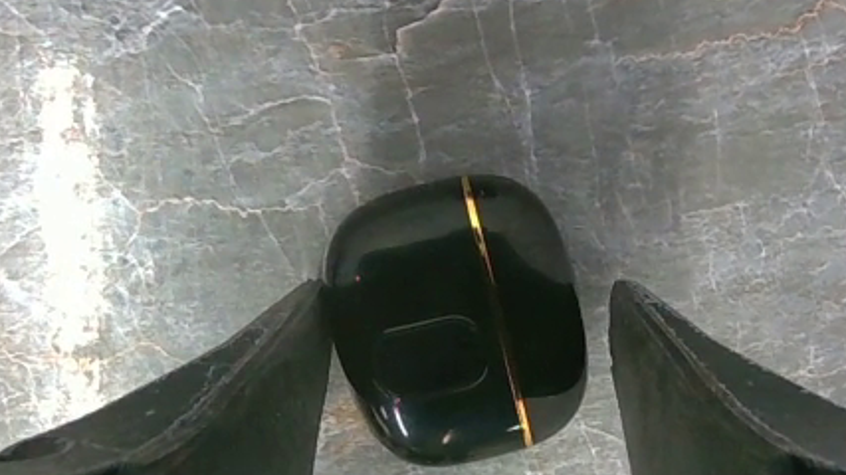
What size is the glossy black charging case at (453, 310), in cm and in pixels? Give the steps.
Real size: about 5.0 cm
Edge pixels: (422, 187), (490, 456)
Apparent size = sqrt((490 - 422)^2 + (456 - 187)^2) = 277 px
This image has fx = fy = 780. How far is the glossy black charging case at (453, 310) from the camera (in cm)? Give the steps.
Distance = focal length * real size / apparent size = 780 * 5.0 / 277 = 14.1 cm
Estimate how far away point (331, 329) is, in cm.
14.2
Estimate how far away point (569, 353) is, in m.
0.136
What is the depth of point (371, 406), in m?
0.137
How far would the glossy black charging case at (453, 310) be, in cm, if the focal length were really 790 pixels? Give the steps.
Distance = focal length * real size / apparent size = 790 * 5.0 / 277 = 14.3 cm
